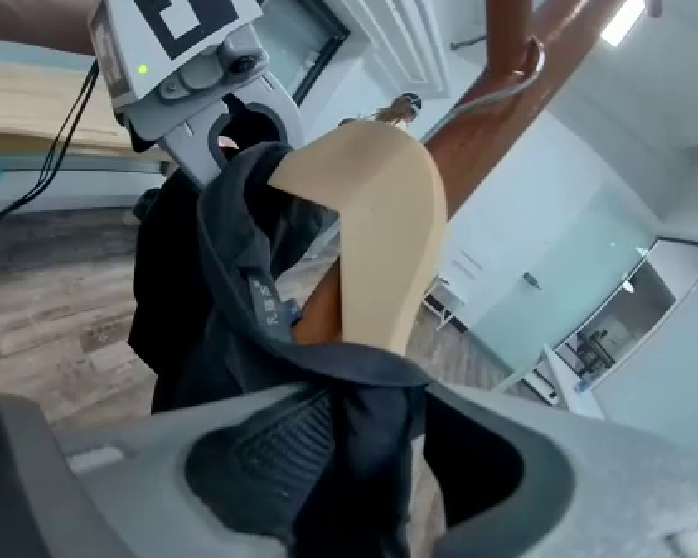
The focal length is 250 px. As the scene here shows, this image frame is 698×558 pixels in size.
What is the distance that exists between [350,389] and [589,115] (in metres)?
3.349

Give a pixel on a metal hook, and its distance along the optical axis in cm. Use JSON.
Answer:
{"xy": [504, 93], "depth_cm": 7.6}

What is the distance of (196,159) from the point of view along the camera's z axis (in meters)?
0.142

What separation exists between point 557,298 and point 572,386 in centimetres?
132.5

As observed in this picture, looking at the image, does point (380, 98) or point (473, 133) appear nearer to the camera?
point (473, 133)

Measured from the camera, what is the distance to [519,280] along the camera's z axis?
7.639ft

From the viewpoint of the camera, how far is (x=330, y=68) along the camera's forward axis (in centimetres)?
182.9

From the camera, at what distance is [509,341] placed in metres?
2.505

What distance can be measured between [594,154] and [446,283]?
2.122 metres

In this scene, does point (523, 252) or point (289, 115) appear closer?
point (289, 115)

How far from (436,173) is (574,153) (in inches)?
120.08

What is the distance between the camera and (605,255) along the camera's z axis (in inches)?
71.90

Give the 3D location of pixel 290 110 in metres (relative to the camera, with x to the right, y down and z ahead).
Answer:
(-0.049, -0.133, 0.174)

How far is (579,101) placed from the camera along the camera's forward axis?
1600mm

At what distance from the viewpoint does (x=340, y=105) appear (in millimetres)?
2049

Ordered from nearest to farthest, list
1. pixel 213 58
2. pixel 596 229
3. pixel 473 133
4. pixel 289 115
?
pixel 473 133 < pixel 213 58 < pixel 289 115 < pixel 596 229

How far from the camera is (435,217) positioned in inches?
4.07

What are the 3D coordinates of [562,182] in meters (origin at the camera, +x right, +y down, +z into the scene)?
(2.157, -0.963, 1.907)
